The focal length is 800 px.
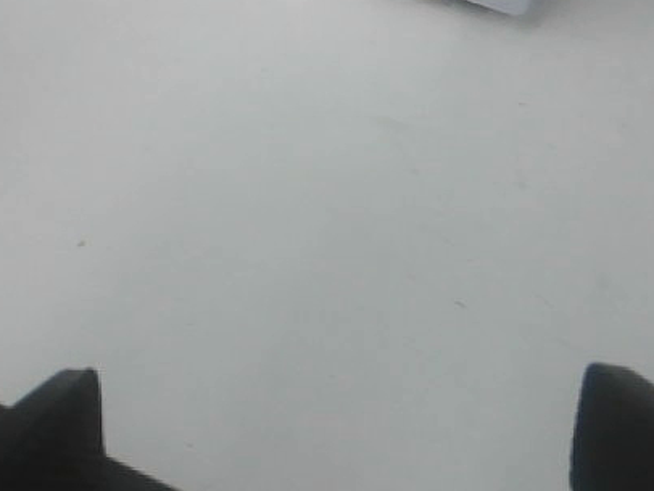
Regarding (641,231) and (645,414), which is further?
(641,231)

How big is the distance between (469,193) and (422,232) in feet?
0.117

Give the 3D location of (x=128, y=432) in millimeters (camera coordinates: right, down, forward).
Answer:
(-97, 91, 399)

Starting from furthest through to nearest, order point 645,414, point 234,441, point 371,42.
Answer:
point 371,42 > point 234,441 > point 645,414

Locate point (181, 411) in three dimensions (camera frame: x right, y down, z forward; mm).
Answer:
(-72, 82, 402)

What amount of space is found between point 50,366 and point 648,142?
0.346m

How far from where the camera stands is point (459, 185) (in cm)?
44.8

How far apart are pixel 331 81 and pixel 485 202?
119mm

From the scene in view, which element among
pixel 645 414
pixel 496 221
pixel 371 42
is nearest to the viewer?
pixel 645 414

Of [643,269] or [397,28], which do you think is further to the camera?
[397,28]

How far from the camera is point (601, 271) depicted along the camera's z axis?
1.389 ft

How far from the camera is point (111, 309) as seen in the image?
0.425 metres

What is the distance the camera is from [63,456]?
0.104 meters

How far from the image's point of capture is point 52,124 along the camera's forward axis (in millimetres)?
474

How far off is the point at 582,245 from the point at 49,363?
0.933 feet

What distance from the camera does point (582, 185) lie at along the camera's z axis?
44.5 cm

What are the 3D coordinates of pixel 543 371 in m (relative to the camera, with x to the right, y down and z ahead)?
(0.108, 0.062, 0.403)

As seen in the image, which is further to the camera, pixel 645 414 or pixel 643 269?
pixel 643 269

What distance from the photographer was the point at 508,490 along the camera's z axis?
37.9cm

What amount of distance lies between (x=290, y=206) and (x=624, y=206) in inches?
7.20

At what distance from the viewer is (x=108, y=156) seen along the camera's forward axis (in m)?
0.463

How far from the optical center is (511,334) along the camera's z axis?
16.18 inches
